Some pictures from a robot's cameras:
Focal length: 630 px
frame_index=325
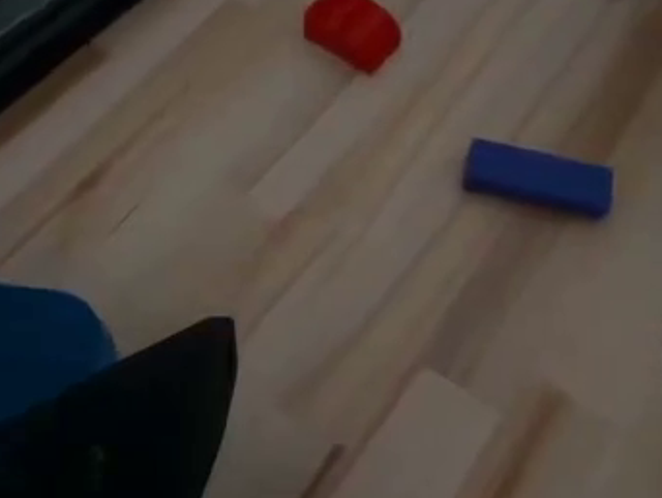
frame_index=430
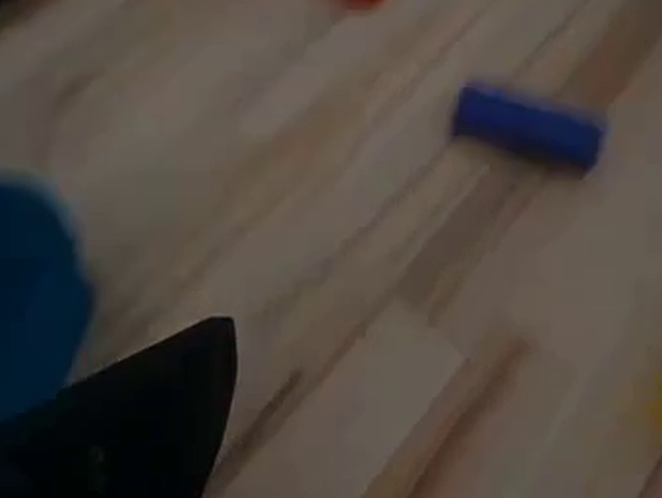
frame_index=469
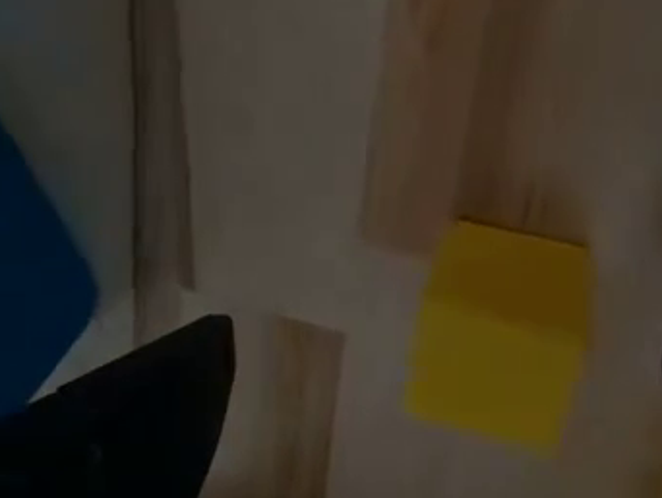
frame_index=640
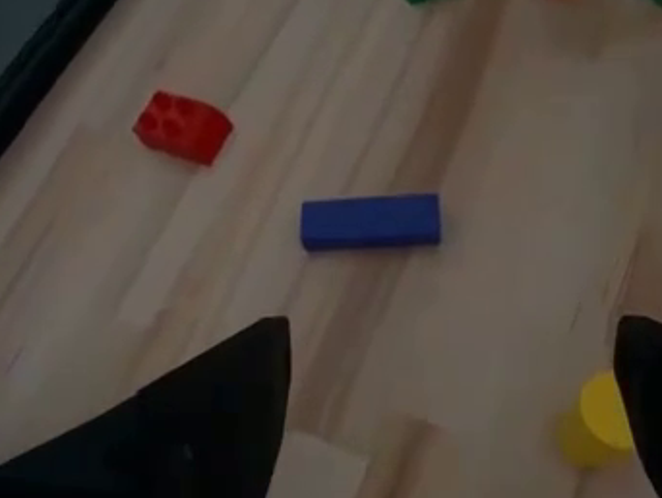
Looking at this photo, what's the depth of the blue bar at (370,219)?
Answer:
33.4 centimetres
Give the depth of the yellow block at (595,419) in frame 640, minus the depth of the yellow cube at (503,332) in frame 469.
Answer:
13.1 centimetres
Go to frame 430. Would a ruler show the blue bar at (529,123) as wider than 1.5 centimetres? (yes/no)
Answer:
yes
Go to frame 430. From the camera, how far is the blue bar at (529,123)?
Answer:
31.3 centimetres
